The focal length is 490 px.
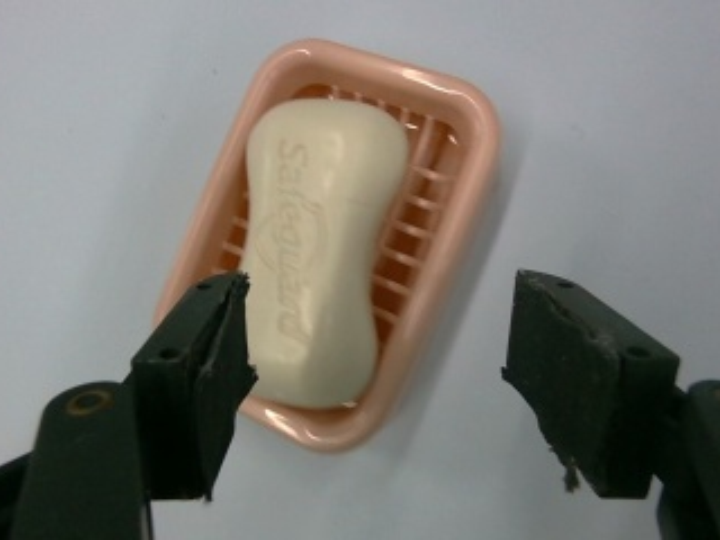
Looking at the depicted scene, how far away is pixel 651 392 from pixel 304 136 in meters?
0.10

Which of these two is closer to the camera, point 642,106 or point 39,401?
point 642,106

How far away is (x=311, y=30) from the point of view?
19.7 centimetres

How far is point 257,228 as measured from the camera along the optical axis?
141mm

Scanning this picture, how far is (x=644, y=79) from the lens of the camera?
0.17 m

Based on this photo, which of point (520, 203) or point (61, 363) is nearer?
point (520, 203)

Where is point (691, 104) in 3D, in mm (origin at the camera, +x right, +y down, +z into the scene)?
(110, -55, 166)

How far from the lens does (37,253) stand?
213 millimetres

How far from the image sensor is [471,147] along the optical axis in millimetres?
148

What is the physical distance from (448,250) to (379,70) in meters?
0.06

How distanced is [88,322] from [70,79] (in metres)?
0.11

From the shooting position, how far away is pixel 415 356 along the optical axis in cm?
14.7

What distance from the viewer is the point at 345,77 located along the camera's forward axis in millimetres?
163

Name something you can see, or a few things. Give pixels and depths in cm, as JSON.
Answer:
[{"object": "pink slatted soap dish", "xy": [451, 147], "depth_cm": 16.3}]

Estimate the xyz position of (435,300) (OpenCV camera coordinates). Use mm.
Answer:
(22, 9, 145)

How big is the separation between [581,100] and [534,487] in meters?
0.13

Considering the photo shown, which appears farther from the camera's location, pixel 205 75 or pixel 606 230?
pixel 205 75

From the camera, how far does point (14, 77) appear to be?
8.92 inches
